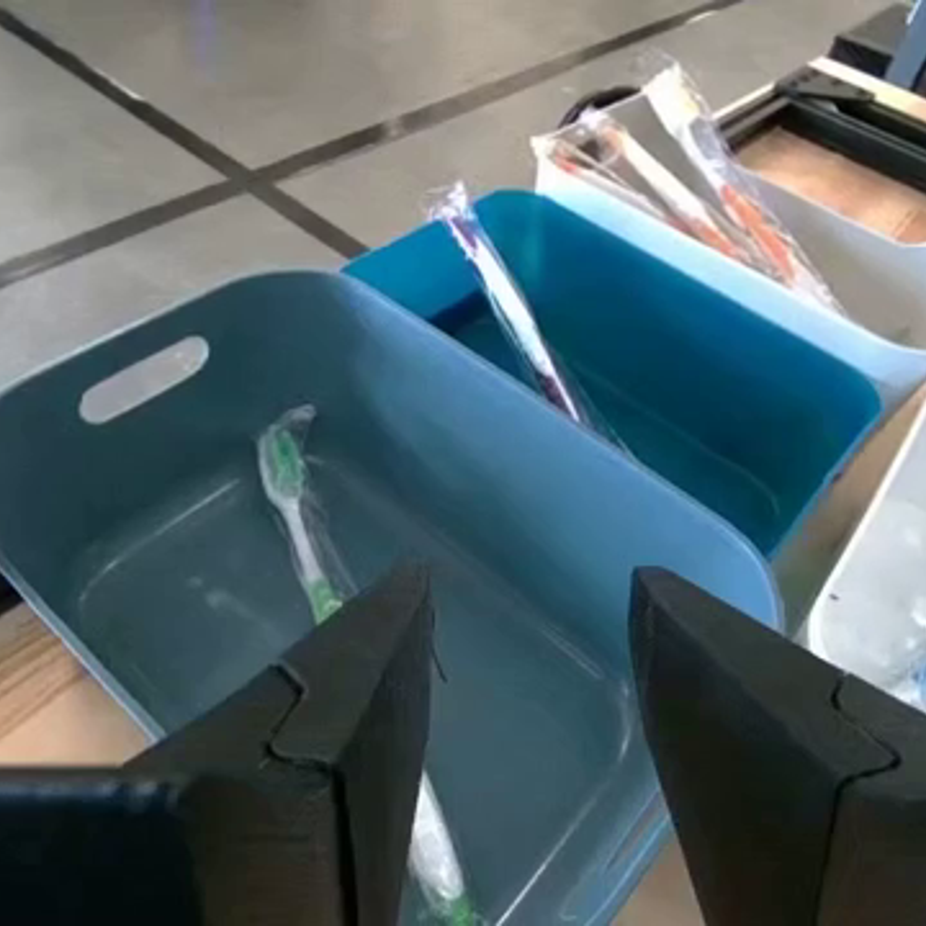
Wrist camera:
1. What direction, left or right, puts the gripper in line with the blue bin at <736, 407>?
right
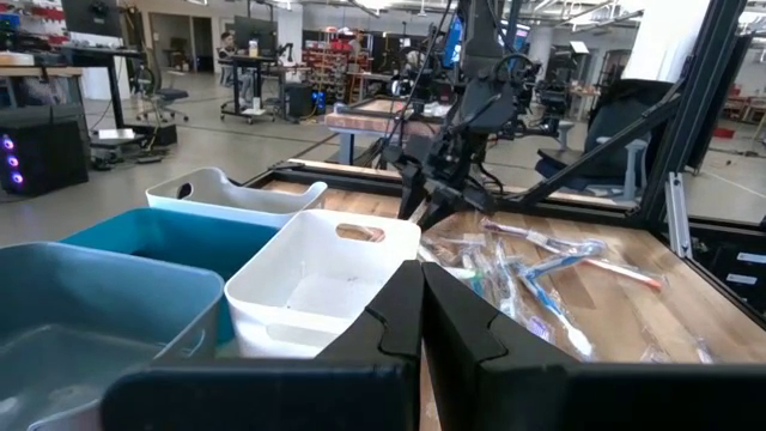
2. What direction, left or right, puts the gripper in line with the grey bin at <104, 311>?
left
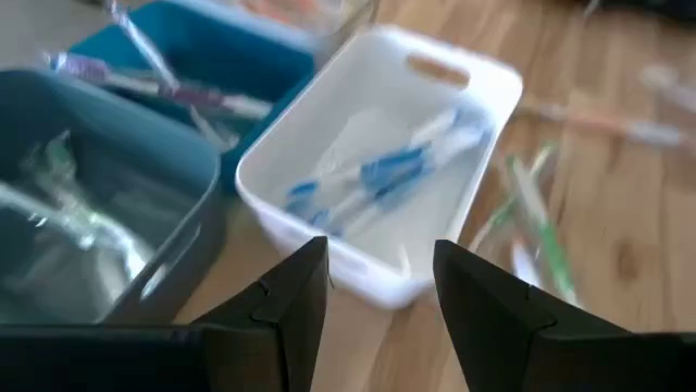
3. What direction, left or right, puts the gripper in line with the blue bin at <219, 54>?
left
